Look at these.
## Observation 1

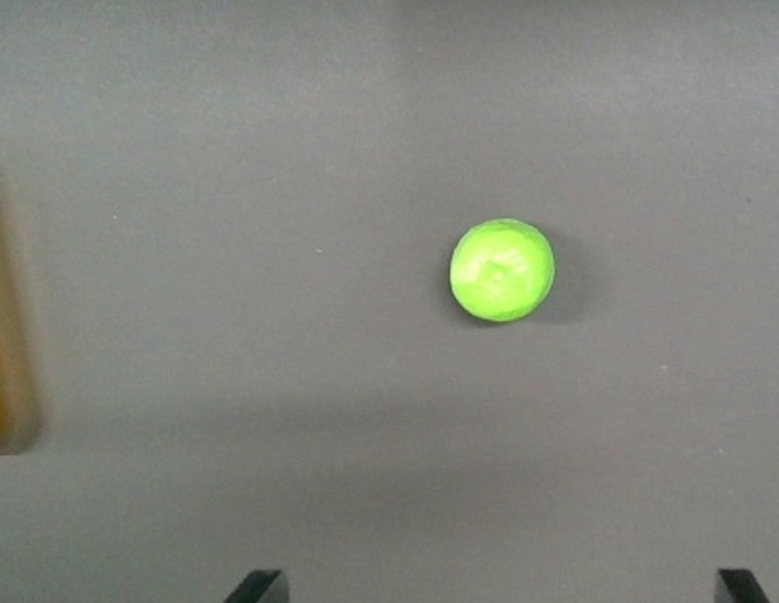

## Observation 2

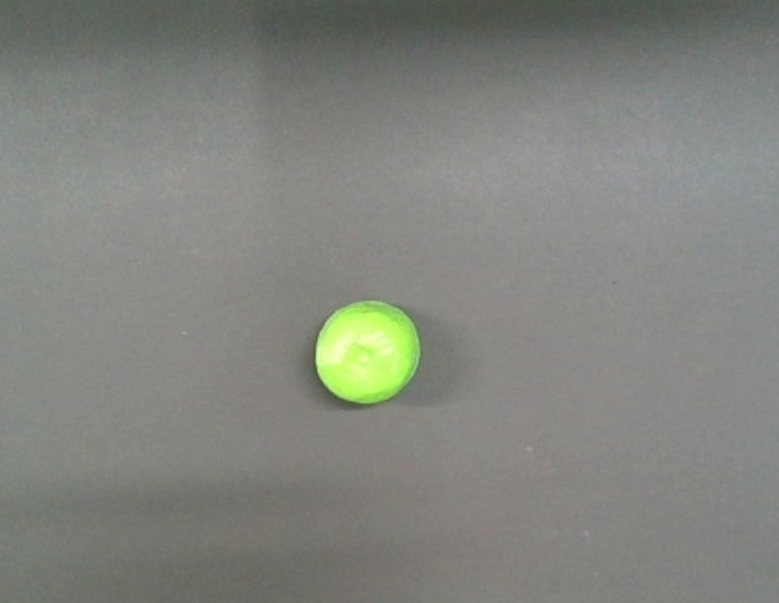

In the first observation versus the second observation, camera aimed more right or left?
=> Left
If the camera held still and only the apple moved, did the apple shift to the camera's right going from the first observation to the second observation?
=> No
